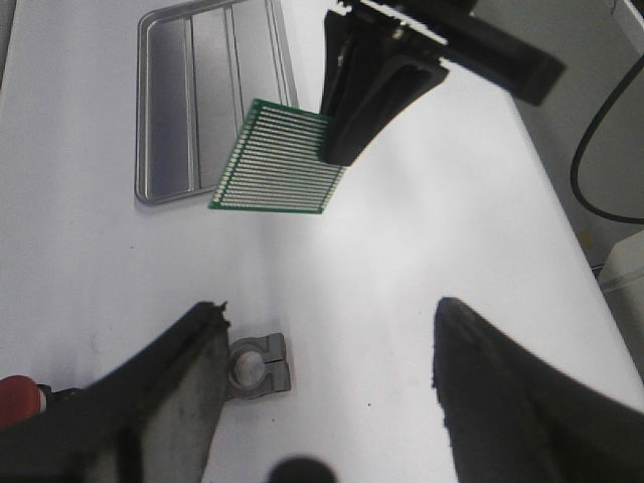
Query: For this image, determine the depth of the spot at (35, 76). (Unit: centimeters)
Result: Close to 52.7 cm.
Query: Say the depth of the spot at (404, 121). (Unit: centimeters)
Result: The spot at (404, 121) sits about 41.8 cm away.
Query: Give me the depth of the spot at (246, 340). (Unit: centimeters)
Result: Close to 35.1 cm.
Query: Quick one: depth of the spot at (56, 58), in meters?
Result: 0.534 m.
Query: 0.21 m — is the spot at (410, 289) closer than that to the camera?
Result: nope
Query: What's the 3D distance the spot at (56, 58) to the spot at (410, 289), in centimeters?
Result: Somewhere around 45.0 cm.
